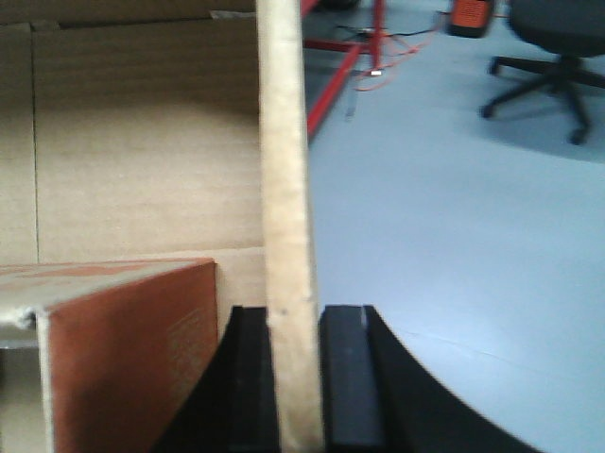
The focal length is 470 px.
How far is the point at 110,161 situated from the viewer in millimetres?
269

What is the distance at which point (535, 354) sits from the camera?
106.8 centimetres

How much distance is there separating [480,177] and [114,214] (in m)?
1.334

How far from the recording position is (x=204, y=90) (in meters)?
0.265

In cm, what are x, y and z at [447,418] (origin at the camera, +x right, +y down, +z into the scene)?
(2.1, 3.0, 6.7)

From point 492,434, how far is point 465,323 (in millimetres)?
1146

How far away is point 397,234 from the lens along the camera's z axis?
1.339m

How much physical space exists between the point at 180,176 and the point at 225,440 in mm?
210

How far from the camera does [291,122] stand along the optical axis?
95 millimetres

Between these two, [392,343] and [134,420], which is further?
[134,420]

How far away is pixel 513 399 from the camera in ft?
3.305

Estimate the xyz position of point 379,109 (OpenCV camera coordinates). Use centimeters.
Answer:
(26.8, -36.0, 164.2)

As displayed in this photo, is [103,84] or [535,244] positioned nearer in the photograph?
[103,84]

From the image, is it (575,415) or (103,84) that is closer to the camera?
(103,84)

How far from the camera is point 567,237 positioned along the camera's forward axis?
4.127 ft

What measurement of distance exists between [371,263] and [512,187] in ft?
1.569

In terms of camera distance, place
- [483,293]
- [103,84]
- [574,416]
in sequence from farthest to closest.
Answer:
[483,293] > [574,416] > [103,84]

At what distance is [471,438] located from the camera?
0.205ft

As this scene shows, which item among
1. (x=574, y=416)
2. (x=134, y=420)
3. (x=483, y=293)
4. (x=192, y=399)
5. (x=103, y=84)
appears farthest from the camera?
(x=483, y=293)

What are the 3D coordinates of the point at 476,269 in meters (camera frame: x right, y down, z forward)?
(0.458, 0.153, 1.239)

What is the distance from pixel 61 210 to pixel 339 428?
246 mm

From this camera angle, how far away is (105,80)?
0.884 ft

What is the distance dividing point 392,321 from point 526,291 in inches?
14.34
